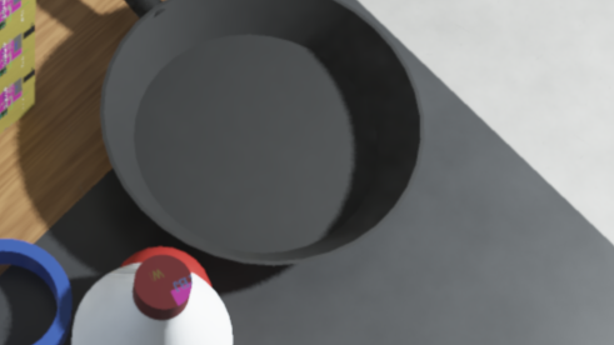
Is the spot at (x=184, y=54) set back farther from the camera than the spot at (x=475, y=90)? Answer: no
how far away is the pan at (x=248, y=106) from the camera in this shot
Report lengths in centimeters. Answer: 120.2 cm
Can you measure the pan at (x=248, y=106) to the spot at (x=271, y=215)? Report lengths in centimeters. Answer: 9.2 cm
